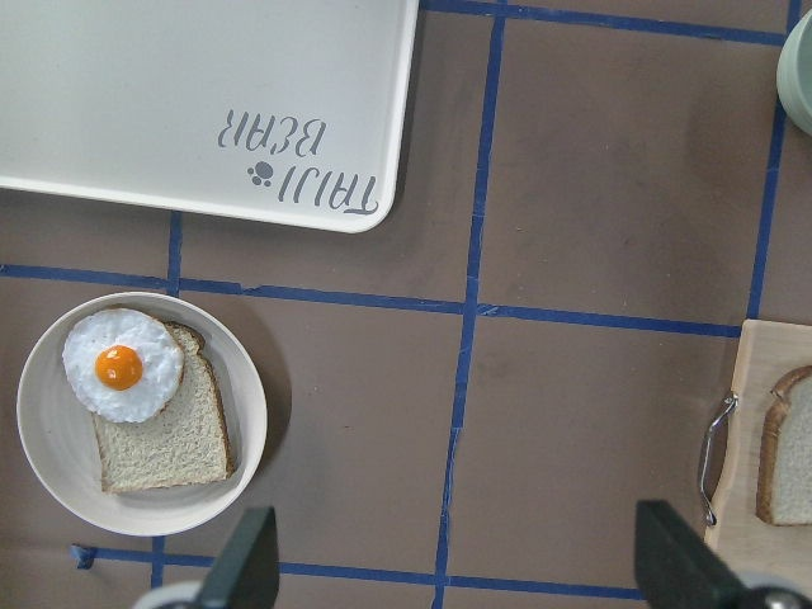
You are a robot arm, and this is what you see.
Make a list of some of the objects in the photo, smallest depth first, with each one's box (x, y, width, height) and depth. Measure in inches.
fried egg: [62, 308, 121, 114], 17.9 in
white tray: [0, 0, 417, 232], 18.4 in
bread slice: [93, 322, 142, 172], 18.7 in
white bowl: [16, 292, 252, 243], 18.9 in
wooden cutting board: [705, 320, 107, 276], 19.0 in
bread slice: [756, 365, 56, 160], 19.0 in

